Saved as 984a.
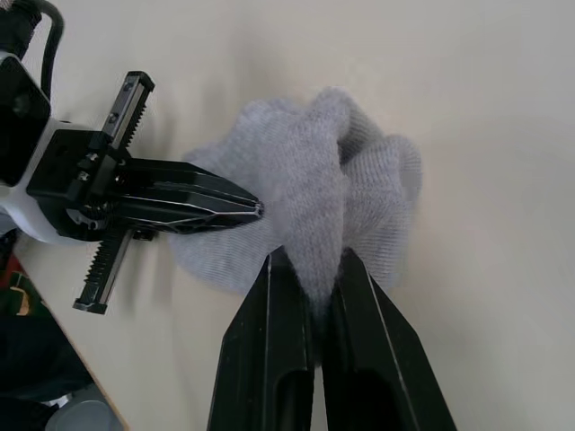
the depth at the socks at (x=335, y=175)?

0.078m

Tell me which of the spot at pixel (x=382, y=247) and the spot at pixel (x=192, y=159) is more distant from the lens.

The spot at pixel (x=192, y=159)

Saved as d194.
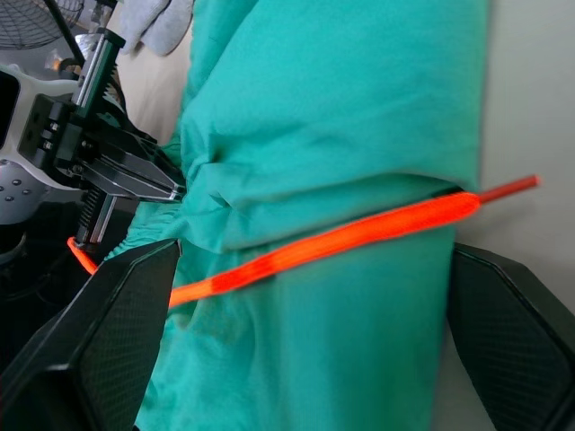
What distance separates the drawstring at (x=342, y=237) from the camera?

0.088m

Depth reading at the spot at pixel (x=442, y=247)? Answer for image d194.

0.085m

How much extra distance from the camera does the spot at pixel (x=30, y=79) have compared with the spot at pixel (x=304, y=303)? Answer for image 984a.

0.084m

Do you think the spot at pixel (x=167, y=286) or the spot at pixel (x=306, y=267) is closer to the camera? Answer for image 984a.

The spot at pixel (x=306, y=267)

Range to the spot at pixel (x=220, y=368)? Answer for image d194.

0.117m

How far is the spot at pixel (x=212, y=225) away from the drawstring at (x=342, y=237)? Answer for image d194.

0.063m

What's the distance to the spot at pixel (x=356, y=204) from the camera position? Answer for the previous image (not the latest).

0.096m

